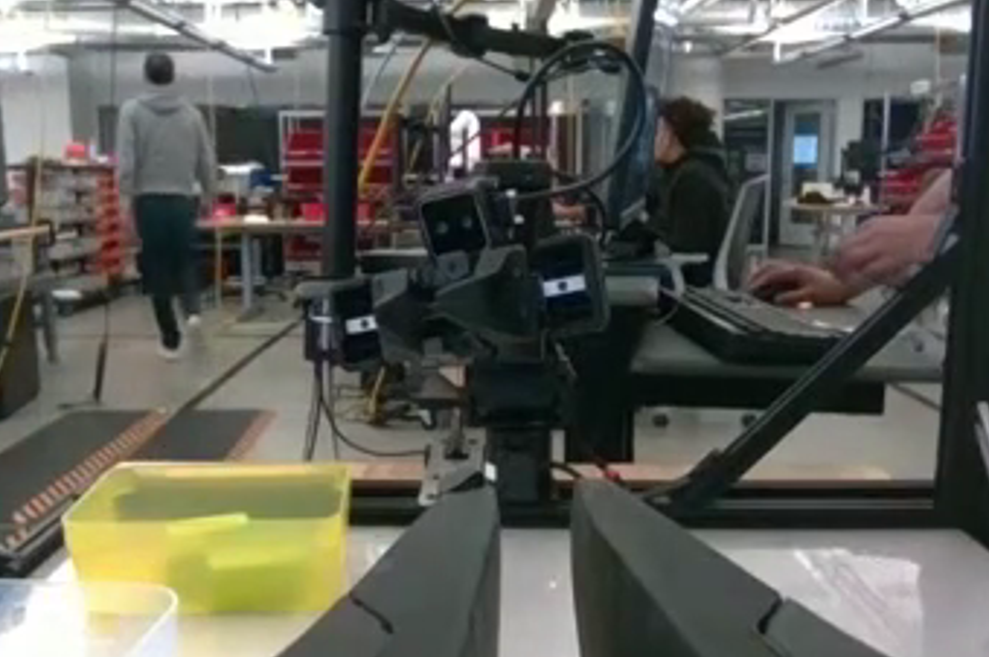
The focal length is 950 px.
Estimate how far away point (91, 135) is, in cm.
490.4
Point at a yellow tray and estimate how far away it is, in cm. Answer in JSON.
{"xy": [260, 542], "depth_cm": 61.3}
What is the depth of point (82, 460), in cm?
287.1
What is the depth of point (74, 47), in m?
4.78
